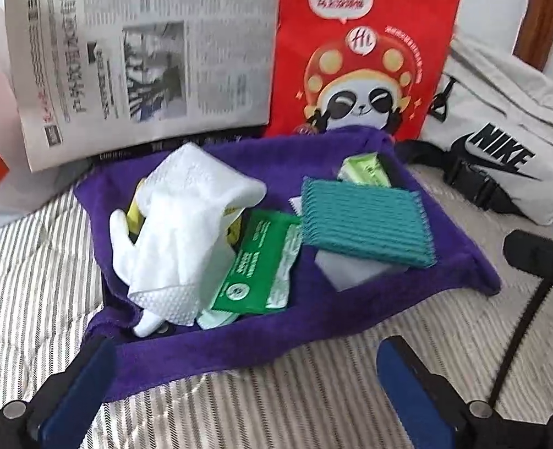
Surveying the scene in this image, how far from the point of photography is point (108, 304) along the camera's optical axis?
216 mm

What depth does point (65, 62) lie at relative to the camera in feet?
0.814

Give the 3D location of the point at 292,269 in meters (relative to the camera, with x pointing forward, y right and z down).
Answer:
(0.294, 0.014, 0.040)

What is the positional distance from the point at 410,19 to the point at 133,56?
1.017ft

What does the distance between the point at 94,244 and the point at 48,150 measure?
9.7 cm

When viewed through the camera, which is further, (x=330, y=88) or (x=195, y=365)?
(x=330, y=88)

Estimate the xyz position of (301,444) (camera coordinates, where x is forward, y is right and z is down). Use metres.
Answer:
(0.195, 0.020, 0.149)

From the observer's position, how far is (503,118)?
1.224 ft

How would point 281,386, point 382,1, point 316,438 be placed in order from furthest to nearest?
point 382,1 → point 281,386 → point 316,438

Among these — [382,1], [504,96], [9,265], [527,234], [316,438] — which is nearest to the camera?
[527,234]

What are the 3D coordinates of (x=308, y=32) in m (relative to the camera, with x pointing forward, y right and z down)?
(0.319, 0.038, -0.206)

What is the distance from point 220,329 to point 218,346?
12 millimetres

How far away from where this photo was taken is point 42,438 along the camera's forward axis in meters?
0.053

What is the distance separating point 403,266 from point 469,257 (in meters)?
0.081

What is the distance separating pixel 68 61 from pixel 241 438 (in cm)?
35.3

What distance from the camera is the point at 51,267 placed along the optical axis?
267 mm

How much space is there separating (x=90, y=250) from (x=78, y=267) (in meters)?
0.021

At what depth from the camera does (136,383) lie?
0.664 feet

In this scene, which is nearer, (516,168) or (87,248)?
(87,248)

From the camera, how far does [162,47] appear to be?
284 millimetres

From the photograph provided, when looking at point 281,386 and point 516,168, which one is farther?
point 516,168

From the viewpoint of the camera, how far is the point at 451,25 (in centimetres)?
33.1

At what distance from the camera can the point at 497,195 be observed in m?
0.392
